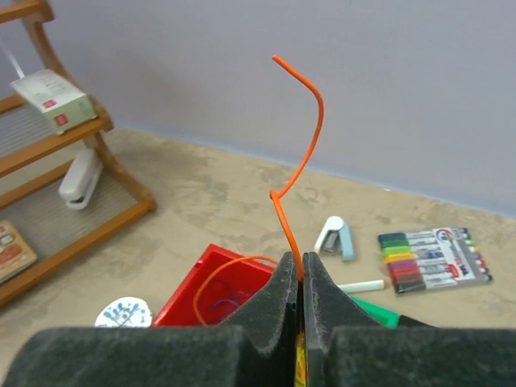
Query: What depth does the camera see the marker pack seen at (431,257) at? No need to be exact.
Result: approx. 55 centimeters
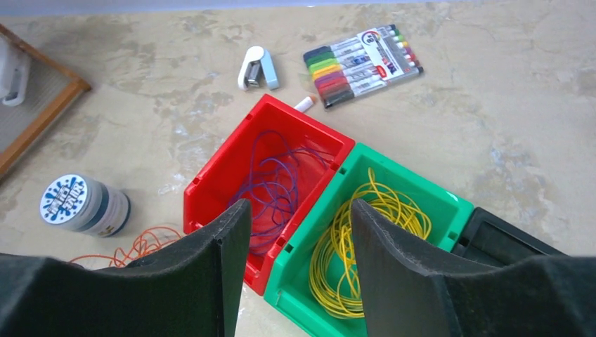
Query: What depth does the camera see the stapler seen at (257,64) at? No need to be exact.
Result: approx. 44 centimeters
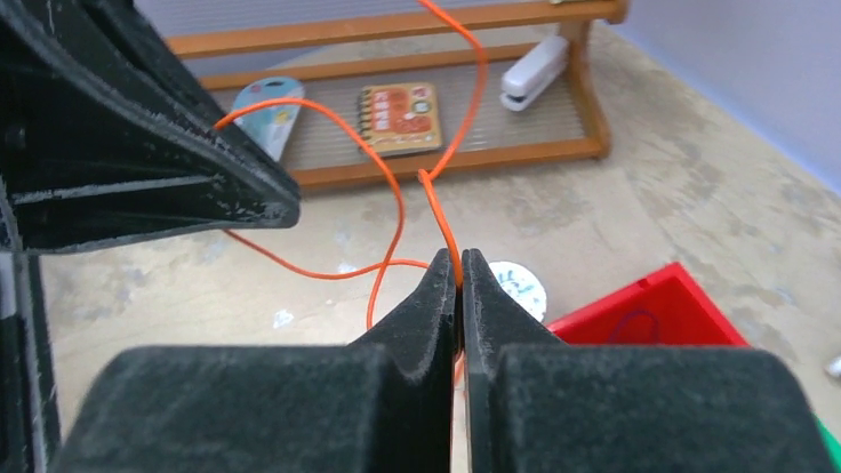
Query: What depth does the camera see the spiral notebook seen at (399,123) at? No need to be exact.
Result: approx. 53 centimeters
